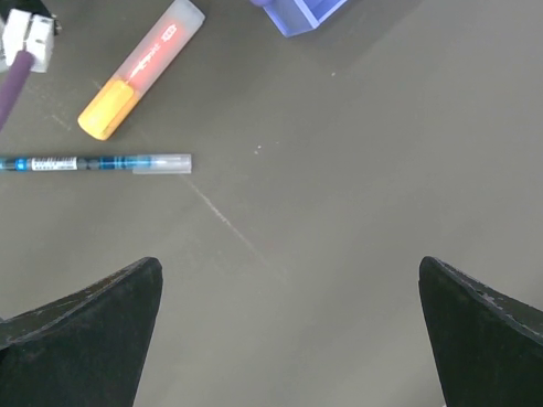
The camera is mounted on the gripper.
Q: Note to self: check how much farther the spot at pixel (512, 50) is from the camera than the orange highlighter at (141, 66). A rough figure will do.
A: 61 millimetres
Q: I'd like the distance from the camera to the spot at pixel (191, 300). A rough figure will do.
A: 375 millimetres
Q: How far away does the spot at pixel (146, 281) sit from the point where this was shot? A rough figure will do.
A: 138 millimetres
